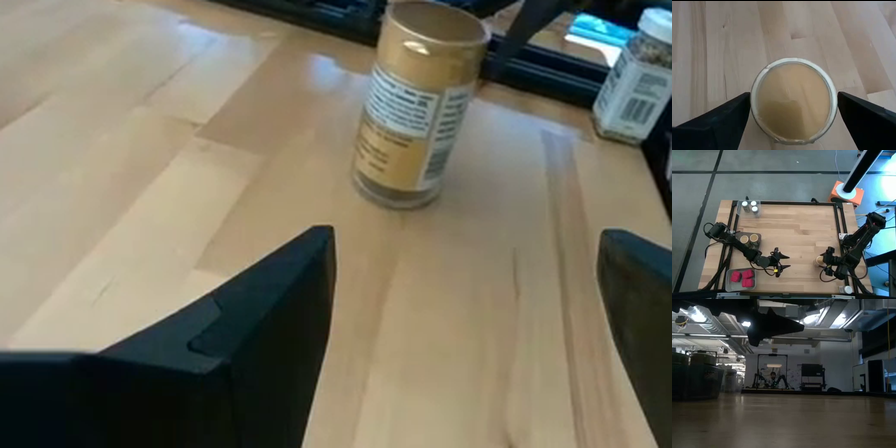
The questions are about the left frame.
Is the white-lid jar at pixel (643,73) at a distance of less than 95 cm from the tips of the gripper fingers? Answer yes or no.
yes

